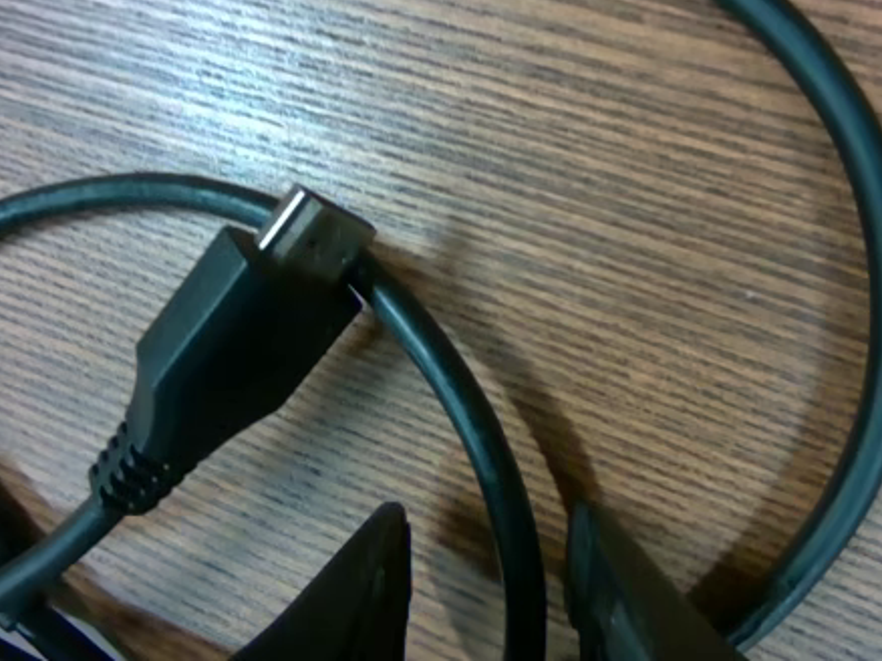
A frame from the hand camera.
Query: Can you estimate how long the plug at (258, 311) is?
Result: approx. 5.2 centimeters
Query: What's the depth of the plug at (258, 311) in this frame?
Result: approx. 8.2 centimeters
